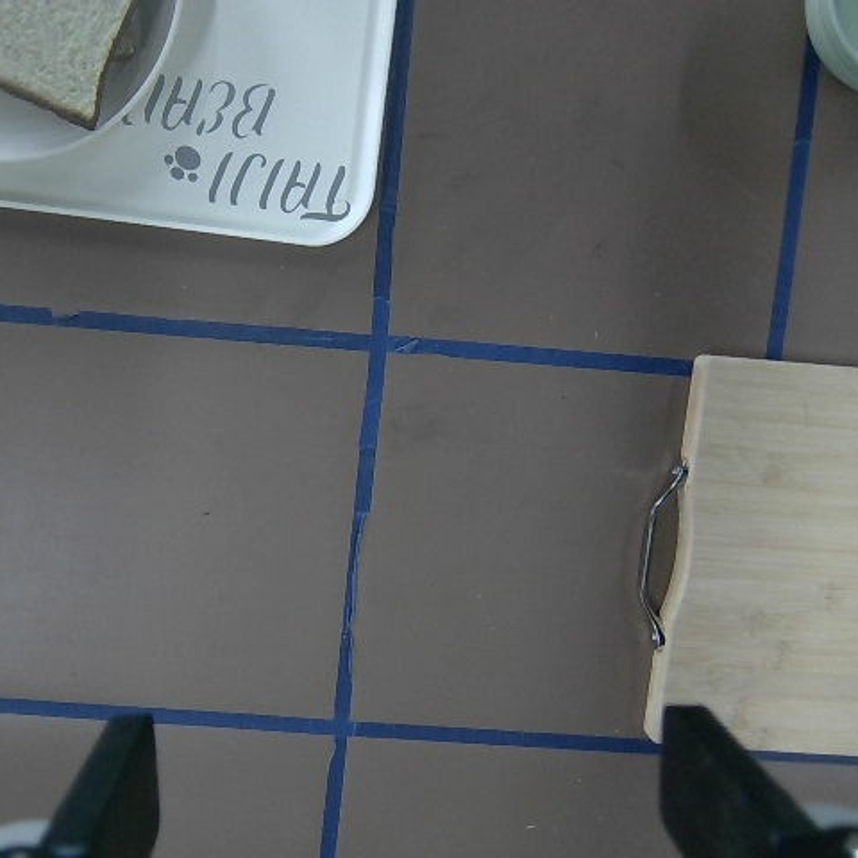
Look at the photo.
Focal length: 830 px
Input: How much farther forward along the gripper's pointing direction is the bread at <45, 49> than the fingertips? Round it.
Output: 29 cm
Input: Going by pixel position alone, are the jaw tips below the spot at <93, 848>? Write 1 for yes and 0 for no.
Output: 0
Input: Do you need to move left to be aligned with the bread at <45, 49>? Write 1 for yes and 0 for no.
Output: 1
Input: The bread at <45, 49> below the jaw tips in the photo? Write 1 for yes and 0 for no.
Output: 0
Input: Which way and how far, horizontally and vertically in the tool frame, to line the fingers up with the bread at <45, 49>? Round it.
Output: 16 cm left; 22 cm up
